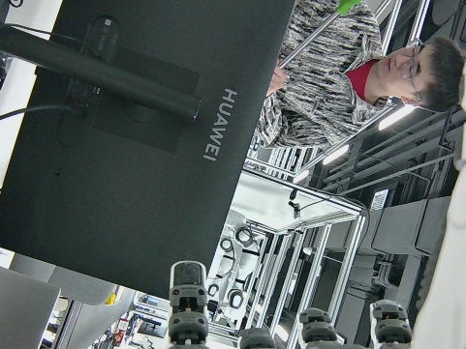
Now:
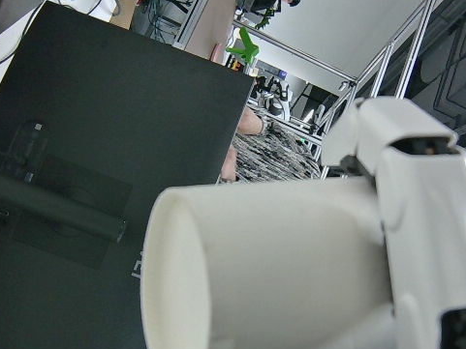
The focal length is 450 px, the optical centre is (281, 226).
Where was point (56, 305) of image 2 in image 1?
[137, 187]
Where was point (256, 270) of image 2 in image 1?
out of view
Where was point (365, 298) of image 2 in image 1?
out of view
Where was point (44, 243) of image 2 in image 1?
[122, 130]
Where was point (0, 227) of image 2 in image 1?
[81, 117]
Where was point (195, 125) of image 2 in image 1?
[252, 15]
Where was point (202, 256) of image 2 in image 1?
out of view
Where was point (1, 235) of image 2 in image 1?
[82, 124]
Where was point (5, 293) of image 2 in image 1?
[90, 177]
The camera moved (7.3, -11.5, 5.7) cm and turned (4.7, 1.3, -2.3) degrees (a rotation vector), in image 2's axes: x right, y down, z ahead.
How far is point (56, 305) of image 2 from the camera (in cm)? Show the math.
Same point in image 1: (137, 187)
Lens distortion: small
Without the rotation = (137, 187) rotated by (-4.7, -1.3, 2.3) degrees = (127, 218)
Shift in y = 218 − 305 = -87 px
Pixels from centre = 218 − 226 = -8 px
Depth = (focal length × move down − pixels from centre × move ahead) ÷ shift = (450 × (-11.5) − (-8) × 5.7) ÷ (-87) = (-5175 − (-45.6)) ÷ (-87) = -5129.4 ÷ (-87) = 59.0 cm
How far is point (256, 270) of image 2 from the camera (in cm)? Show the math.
Same point in image 1: out of view, so can't triangulate
Depth ≈ 9.2 cm
